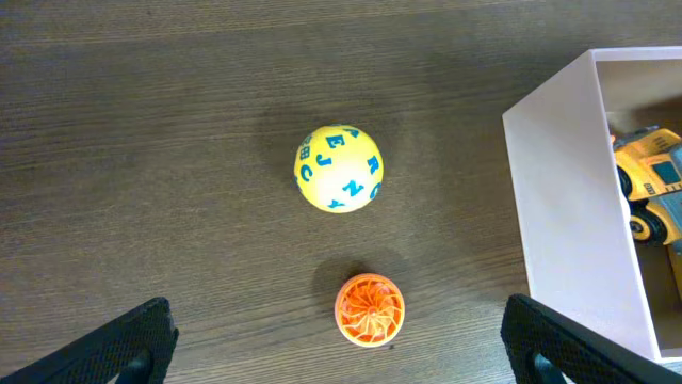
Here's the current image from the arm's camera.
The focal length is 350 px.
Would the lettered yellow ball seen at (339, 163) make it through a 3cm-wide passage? Nope
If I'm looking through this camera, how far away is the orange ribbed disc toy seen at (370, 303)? 25.2cm
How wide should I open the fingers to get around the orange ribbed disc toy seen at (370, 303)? 5.1cm
